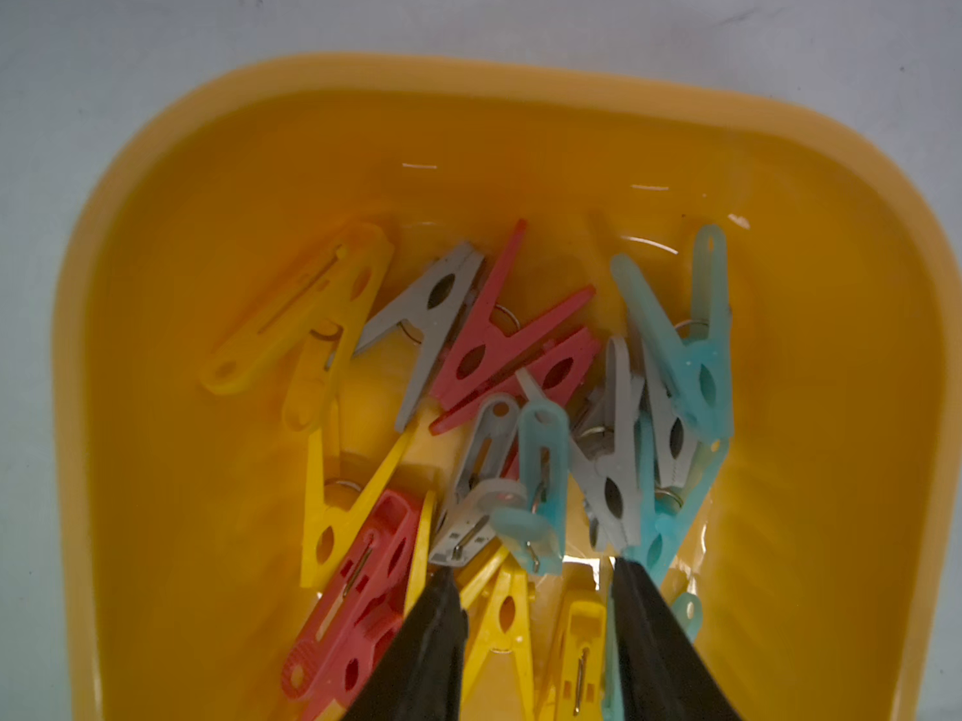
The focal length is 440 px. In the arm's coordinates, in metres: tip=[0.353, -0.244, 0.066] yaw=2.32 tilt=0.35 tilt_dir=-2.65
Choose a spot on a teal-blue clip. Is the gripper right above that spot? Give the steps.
Teal-blue clip: pixel (528, 531)
Going straight down, the gripper lands at: (513, 524)
Offset right in the image ≈ 0.004 m
Offset up in the image ≈ -0.002 m
Image right, in the arm's axes = (cos(yaw), sin(yaw)) = (cos(2.32), sin(2.32)) = (-0.681, 0.732)
Image up, in the arm's axes = (-sin(yaw), cos(yaw)) = (-0.732, -0.681)
Move = offset right × image right + offset up × image up = 0.004 × (-0.681, 0.732) + (-0.002) × (-0.732, -0.681) = (-0.001, 0.004) m
New position = tip + move = (0.353, -0.244) + (-0.001, 0.004) = (0.352, -0.240) m
Distance to move = √((-0.001)² + 0.004²) = 0.004 m
Lined up (within 0.02 m)? 0.004 < 0.02, so yes
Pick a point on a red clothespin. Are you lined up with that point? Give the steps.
Red clothespin: pixel (352, 625)
Going straight down, the gripper lands at: (513, 524)
Offset right in the image ≈ -0.046 m
Offset up in the image ≈ -0.030 m
Image right, in the arm's axes = (cos(yaw), sin(yaw)) = (cos(2.32), sin(2.32)) = (-0.681, 0.732)
Image up, in the arm's axes = (-sin(yaw), cos(yaw)) = (-0.732, -0.681)
Move = offset right × image right + offset up × image up = -0.046 × (-0.681, 0.732) + (-0.030) × (-0.732, -0.681) = (0.053, -0.013) m
New position = tip + move = (0.353, -0.244) + (0.053, -0.013) = (0.406, -0.257) m
Distance to move = √(0.053² + (-0.013)²) = 0.055 m
Lined up (within 0.02 m)? 0.055 ≥ 0.02, so no
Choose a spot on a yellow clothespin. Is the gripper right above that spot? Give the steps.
Yellow clothespin: pixel (313, 315)
Going straight down, the gripper lands at: (513, 524)
Offset right in the image ≈ -0.051 m
Offset up in the image ≈ 0.052 m
Image right, in the arm's axes = (cos(yaw), sin(yaw)) = (cos(2.32), sin(2.32)) = (-0.681, 0.732)
Image up, in the arm's axes = (-sin(yaw), cos(yaw)) = (-0.732, -0.681)
Move = offset right × image right + offset up × image up = -0.051 × (-0.681, 0.732) + 0.052 × (-0.732, -0.681) = (-0.003, -0.073) m
New position = tip + move = (0.353, -0.244) + (-0.003, -0.073) = (0.350, -0.317) m
Distance to move = √((-0.003)² + (-0.073)²) = 0.073 m
Lined up (within 0.02 m)? 0.073 ≥ 0.02, so no
